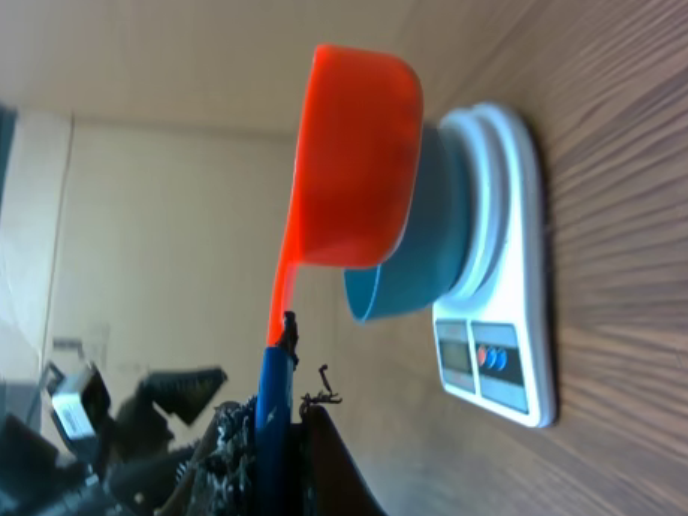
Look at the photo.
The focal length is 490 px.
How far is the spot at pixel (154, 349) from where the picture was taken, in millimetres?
I'd say 1096 millimetres.
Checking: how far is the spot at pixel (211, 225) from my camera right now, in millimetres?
That's 1115 millimetres.
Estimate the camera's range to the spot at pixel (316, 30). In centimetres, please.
Roughly 68.7 centimetres from the viewpoint.
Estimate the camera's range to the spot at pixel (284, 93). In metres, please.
Its depth is about 0.896 metres.
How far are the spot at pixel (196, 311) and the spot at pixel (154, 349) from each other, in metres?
About 0.131 metres apart.
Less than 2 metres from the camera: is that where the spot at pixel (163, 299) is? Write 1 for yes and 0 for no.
1
